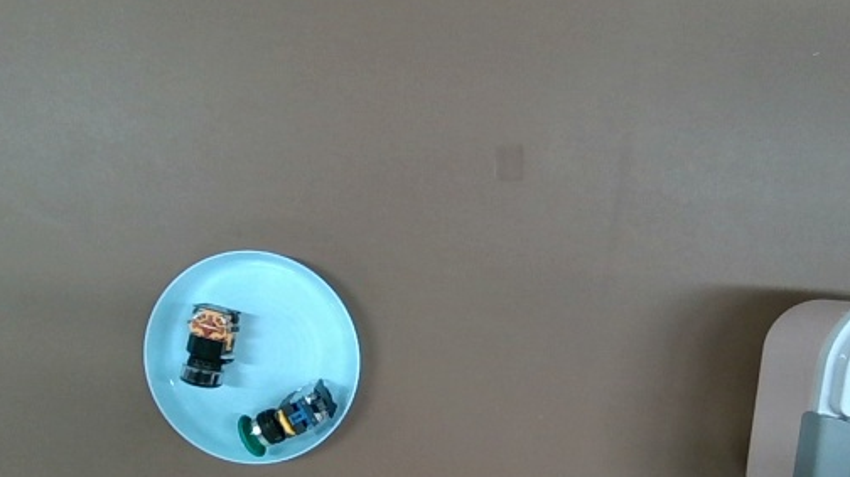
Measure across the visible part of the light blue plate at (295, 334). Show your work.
True size ≈ 18.6 cm
Opposite edges: (144, 358), (360, 358)
Apparent size = 360 - 144 = 216 px
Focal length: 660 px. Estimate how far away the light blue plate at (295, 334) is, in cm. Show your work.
Distance from the camera = focal length · true size / apparent size = 660 · 18.6 / 216 = 56.8 cm
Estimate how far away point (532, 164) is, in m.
0.545
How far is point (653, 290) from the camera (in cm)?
55.6
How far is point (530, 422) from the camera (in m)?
0.574
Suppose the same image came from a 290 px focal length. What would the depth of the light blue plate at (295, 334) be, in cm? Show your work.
Distance from the camera = focal length · true size / apparent size = 290 · 18.6 / 216 = 25.0 cm
